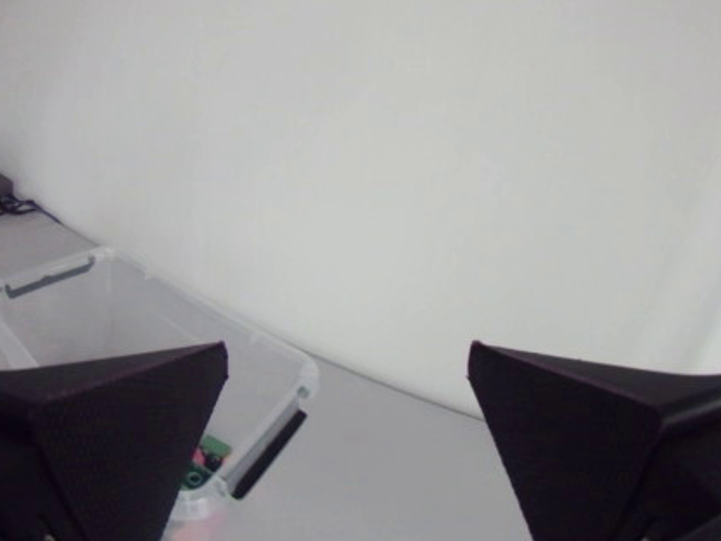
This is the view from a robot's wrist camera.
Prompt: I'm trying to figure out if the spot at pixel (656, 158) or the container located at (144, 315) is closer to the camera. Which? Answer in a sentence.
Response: The container located at (144, 315) is closer to the camera.

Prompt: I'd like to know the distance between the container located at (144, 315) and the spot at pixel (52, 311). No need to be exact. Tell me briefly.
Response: ~11 cm

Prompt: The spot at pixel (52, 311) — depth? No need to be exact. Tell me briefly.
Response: 32 cm from the camera.

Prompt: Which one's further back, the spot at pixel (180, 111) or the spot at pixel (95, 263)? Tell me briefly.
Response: Probably the spot at pixel (180, 111).

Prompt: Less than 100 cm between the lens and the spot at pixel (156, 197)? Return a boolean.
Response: true

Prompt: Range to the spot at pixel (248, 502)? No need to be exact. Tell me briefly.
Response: Maybe 35 cm.

